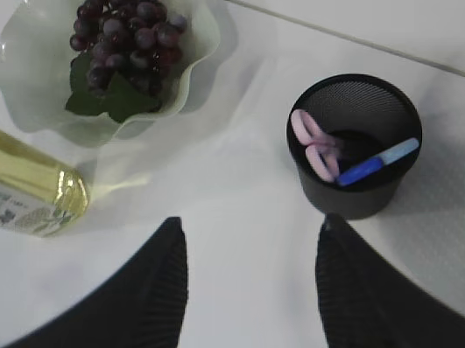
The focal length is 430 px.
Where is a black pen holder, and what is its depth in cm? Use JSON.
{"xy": [355, 146], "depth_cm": 36.0}
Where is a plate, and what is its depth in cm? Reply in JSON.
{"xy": [24, 58], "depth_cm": 43.1}
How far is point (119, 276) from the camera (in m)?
0.086
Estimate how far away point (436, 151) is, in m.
0.355
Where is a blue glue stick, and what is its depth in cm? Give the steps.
Pixel: (376, 161)
Edges: (338, 183), (417, 141)
Apparent size = √((417 - 338)² + (183 - 141)²) = 89 px
True size ≈ 5.3 cm
Distance = focal length · true size / apparent size = 430 · 5.3 / 89 = 25.6 cm
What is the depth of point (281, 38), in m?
0.426
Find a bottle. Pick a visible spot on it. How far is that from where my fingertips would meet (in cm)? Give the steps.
Where the fingertips would meet: pixel (249, 227), depth ≈ 12.1 cm
Bottle: pixel (24, 192), depth ≈ 31.8 cm
Forward = object depth - fingertip depth = 31.8 - 12.1 = 19.7 cm
Right of the fingertips ≈ -16.6 cm
Down from the fingertips ≈ 1.5 cm
Distance = √(forward² + right² + down²) = √(19.7² + (-16.6)² + 1.5²) = 25.8 cm
